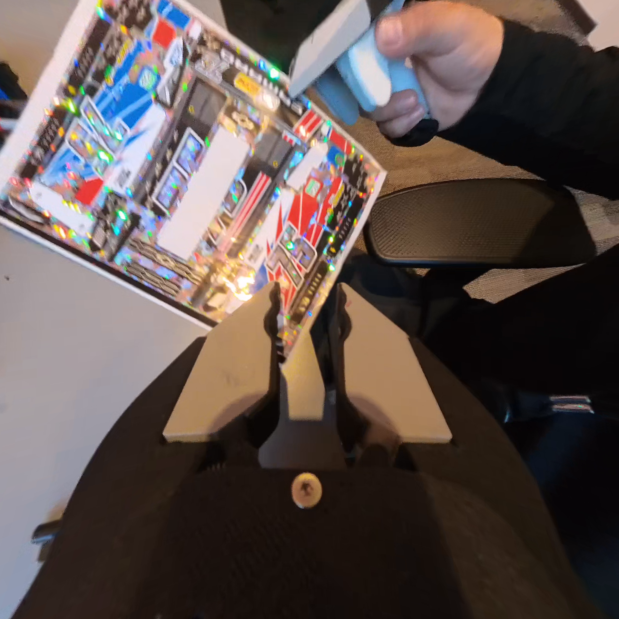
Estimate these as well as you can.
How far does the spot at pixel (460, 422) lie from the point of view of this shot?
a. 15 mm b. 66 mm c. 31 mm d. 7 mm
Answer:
b
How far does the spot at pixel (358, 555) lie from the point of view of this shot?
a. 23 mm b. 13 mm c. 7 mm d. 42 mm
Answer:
d
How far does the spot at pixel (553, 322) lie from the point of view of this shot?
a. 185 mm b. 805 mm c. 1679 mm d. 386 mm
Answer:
a
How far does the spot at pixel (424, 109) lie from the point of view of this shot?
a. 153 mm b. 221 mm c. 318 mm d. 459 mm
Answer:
b
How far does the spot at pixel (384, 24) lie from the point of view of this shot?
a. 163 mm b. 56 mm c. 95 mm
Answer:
a
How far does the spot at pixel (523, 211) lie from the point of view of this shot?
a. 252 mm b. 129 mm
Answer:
a
